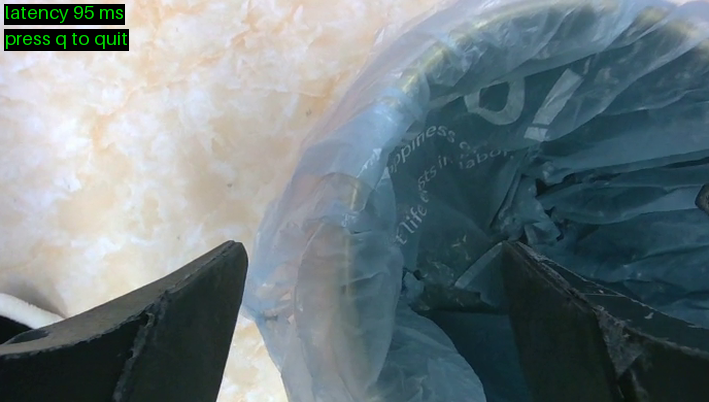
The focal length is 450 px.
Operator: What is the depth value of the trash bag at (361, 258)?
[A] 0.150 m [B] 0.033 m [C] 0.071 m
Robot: [A]
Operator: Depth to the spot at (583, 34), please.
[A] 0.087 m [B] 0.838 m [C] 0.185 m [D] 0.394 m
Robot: [C]
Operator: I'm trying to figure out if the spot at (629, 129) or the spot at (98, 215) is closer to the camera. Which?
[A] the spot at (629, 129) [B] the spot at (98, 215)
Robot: [A]
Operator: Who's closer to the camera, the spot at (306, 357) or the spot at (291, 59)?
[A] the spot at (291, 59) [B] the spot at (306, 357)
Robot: [B]
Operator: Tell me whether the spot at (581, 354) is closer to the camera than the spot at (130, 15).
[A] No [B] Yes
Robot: [B]
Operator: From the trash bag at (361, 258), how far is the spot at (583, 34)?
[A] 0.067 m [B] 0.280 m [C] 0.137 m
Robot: [C]
